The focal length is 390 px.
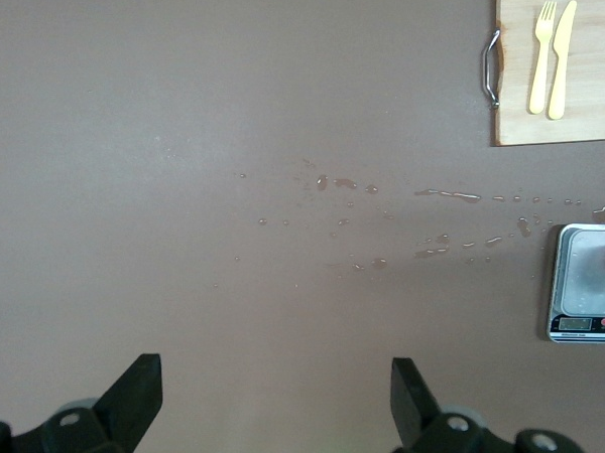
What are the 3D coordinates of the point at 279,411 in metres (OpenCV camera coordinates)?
(-0.040, 0.327, 0.683)

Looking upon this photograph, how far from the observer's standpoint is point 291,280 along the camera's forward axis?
65.2 cm

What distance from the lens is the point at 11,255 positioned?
63.4cm

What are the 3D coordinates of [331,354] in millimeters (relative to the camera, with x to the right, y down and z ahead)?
(49, 222, 672)

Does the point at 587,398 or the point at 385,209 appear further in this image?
the point at 587,398

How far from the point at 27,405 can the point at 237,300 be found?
1.361 feet

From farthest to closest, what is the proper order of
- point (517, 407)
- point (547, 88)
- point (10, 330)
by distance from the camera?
point (517, 407)
point (10, 330)
point (547, 88)

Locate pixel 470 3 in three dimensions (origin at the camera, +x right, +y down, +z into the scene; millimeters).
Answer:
(257, -342, 599)

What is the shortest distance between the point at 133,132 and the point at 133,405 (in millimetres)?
571

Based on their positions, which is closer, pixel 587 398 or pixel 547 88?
pixel 547 88

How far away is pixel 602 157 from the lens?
63.5 cm

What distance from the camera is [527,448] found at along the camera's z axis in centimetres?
9.3

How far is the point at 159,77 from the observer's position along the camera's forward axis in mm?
602

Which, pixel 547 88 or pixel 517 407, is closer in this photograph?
pixel 547 88

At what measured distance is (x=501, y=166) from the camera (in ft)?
2.079

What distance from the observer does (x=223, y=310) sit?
657 mm

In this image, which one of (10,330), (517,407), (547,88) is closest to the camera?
(547,88)

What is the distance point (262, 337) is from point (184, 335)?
13.4 cm

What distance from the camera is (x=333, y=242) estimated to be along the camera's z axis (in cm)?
64.5

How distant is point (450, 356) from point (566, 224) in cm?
29.6

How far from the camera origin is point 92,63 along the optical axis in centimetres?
59.7

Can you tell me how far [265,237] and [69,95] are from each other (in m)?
0.376

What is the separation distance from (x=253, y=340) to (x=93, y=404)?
0.569 meters
